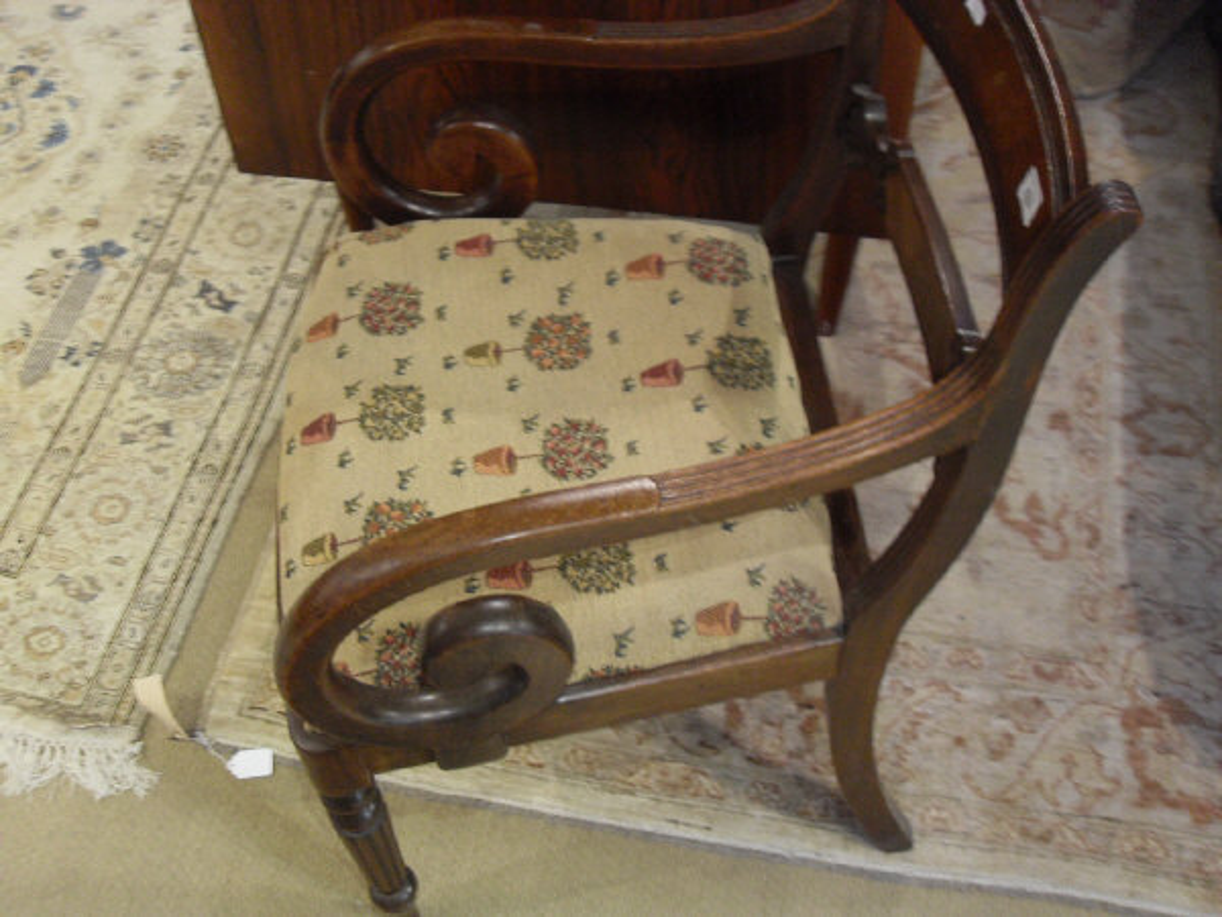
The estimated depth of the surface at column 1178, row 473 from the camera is 79 inches.
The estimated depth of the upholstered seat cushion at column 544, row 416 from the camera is 58 inches.
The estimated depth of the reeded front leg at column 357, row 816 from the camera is 58 inches.
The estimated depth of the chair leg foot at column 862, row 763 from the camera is 63 inches.
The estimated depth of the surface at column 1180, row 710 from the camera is 71 inches.
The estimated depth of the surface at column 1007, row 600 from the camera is 75 inches.
